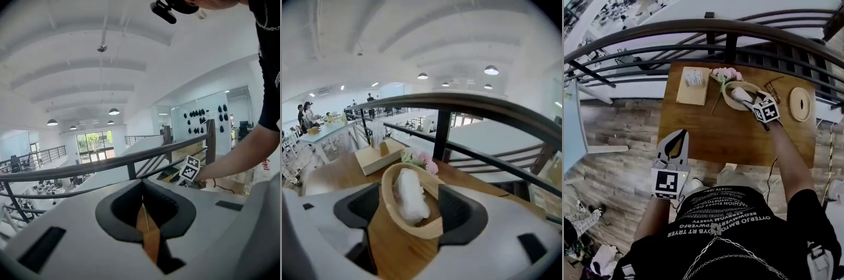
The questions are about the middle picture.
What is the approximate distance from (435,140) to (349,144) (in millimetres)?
2525

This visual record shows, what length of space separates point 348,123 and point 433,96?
141.3 centimetres

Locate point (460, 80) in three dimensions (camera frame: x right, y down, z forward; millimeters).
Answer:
(2721, -4076, 4856)

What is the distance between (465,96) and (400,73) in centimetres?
559.9

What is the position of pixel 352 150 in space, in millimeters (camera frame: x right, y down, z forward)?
(-1688, 247, 1589)

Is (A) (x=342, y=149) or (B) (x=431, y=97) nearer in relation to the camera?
(B) (x=431, y=97)

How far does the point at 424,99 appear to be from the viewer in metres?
0.369

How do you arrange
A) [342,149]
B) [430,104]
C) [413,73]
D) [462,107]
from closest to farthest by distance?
[462,107], [430,104], [342,149], [413,73]

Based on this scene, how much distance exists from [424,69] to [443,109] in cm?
598.5

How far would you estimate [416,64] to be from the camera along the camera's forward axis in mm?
4007

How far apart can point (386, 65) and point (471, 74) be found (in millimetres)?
5133

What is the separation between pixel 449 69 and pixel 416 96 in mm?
6114

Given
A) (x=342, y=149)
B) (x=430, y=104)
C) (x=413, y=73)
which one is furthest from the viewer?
(x=413, y=73)

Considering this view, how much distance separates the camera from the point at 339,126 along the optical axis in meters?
0.866

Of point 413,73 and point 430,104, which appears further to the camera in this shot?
point 413,73

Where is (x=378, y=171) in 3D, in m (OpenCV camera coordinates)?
(-0.217, 0.160, 0.362)

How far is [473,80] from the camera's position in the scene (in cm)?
439.9

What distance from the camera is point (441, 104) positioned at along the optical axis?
0.334 m

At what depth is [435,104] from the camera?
35.0 cm

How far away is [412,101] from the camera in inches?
16.37

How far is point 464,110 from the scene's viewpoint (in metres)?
0.294

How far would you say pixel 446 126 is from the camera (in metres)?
0.384

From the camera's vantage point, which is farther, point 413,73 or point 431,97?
point 413,73
